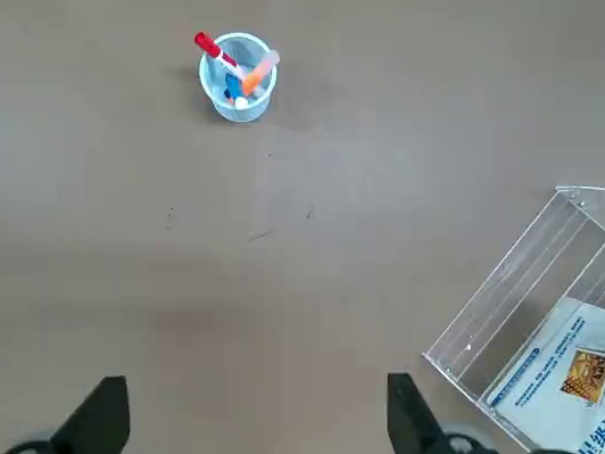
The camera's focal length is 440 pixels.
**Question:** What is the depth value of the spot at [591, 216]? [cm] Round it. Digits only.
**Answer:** 65

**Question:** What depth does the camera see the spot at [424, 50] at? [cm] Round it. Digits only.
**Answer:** 62

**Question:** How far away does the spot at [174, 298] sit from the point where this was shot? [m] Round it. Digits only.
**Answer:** 0.61

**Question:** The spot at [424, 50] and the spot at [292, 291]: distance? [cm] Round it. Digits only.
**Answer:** 39

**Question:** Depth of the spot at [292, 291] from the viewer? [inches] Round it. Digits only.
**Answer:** 25

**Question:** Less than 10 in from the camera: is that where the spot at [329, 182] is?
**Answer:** no

